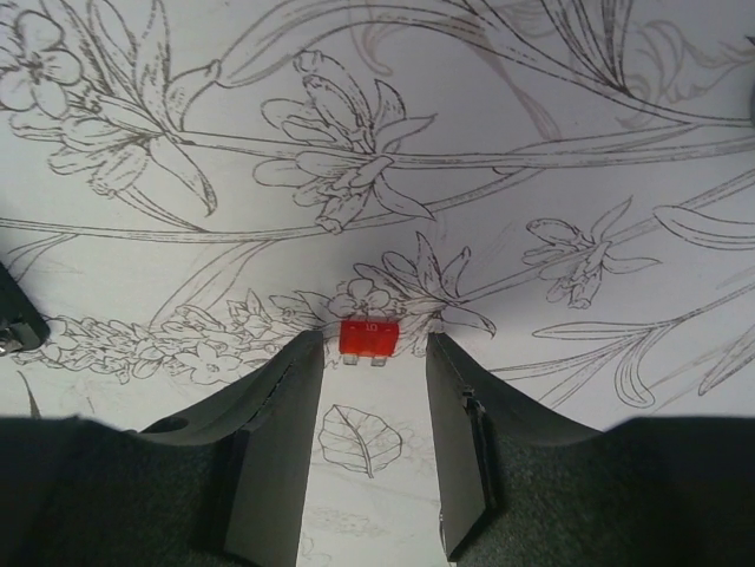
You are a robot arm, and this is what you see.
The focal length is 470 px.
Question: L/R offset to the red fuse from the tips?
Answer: I'd say 0.003 m right.

